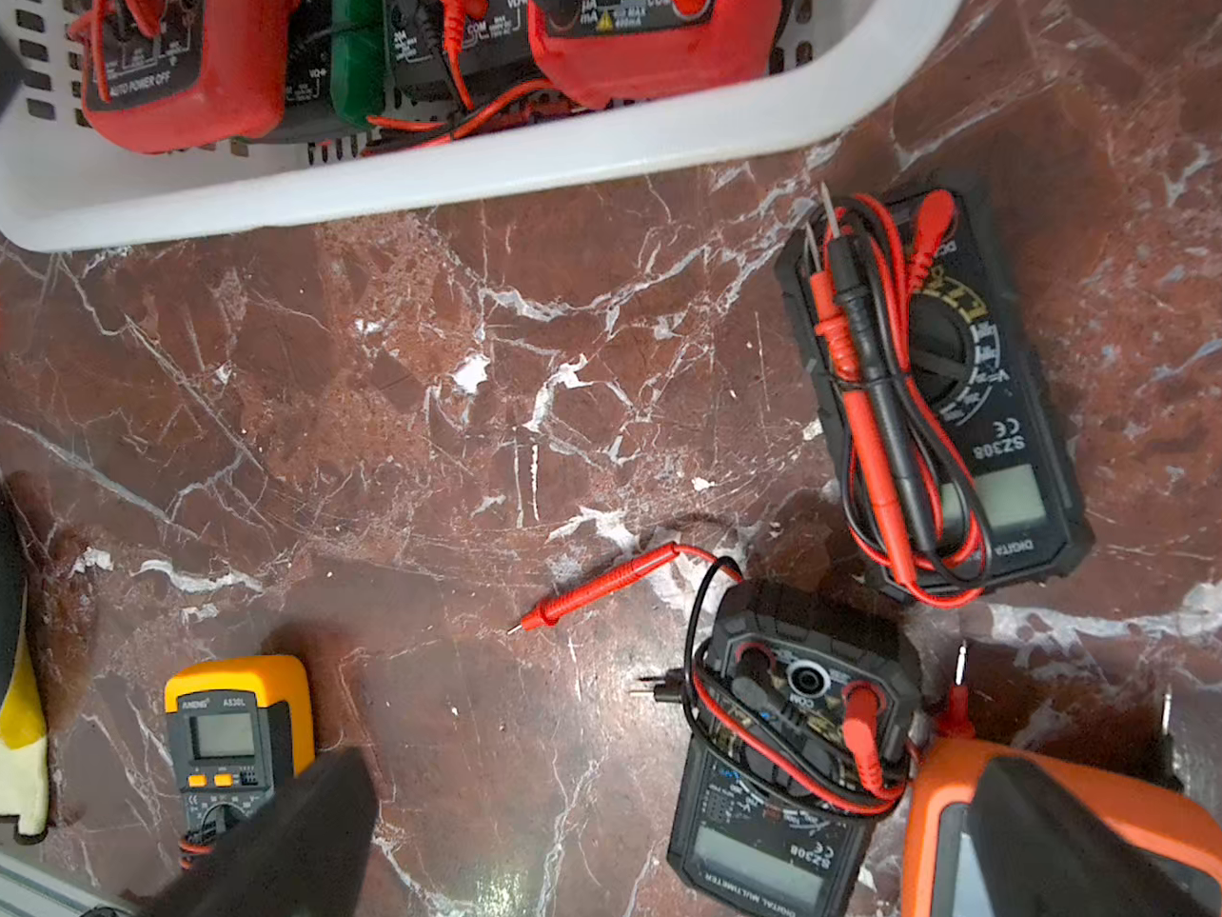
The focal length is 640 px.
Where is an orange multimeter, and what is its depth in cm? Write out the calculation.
Position in the image: (240, 715)
Edge pixels: (173, 762), (313, 745)
Size in the image = sqrt((313 - 173)^2 + (762 - 745)^2) = 141 px
Real size ≈ 7.4 cm
Depth = focal length * real size / size in the image = 640 * 7.4 / 141 = 33.6 cm
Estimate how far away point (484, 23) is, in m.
0.23
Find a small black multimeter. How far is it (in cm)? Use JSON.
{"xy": [767, 850], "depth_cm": 22.4}
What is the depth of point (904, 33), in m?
0.12
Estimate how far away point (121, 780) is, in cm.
44.4
